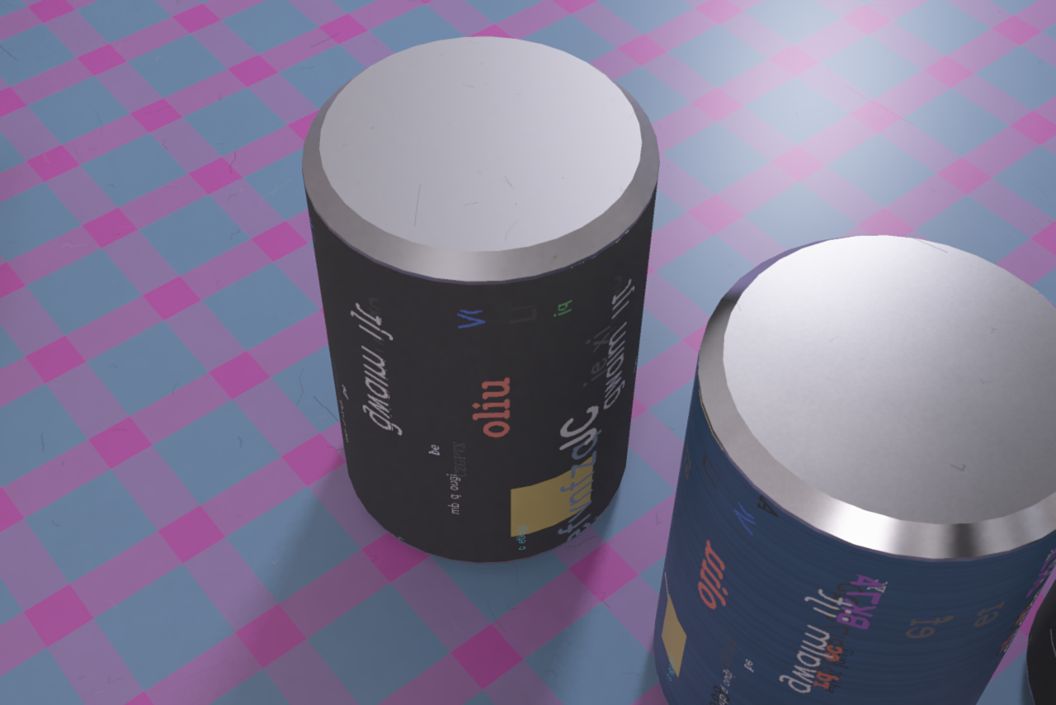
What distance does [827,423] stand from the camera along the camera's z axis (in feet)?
0.79

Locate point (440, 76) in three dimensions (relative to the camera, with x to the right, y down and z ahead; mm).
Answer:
(-19, -59, 299)

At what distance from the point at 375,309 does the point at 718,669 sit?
101 millimetres

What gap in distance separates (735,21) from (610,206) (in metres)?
0.24

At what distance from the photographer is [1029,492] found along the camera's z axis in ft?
0.76

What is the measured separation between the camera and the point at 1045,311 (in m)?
0.26

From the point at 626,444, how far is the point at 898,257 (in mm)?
105

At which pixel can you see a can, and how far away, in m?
(483, 289), 0.268 m

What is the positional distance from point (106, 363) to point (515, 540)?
13.2 centimetres

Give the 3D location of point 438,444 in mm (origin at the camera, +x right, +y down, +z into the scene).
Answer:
(-20, 20, 308)

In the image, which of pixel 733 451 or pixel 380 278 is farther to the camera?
pixel 380 278

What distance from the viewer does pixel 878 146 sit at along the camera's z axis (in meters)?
0.45

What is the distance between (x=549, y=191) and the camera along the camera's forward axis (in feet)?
0.91

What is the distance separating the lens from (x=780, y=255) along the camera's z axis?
269 millimetres

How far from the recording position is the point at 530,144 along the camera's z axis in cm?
28.5

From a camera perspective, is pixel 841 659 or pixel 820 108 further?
pixel 820 108

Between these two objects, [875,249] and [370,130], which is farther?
[370,130]

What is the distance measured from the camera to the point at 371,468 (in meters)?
0.33
